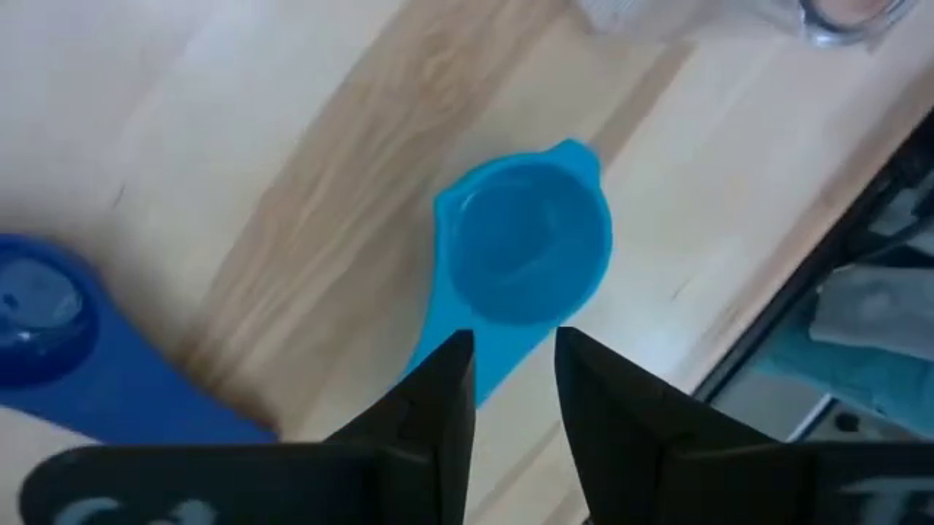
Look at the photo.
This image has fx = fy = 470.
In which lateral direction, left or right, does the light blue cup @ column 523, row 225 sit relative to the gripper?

For the light blue cup @ column 523, row 225, it's right.

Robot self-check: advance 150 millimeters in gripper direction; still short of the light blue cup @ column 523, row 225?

nope

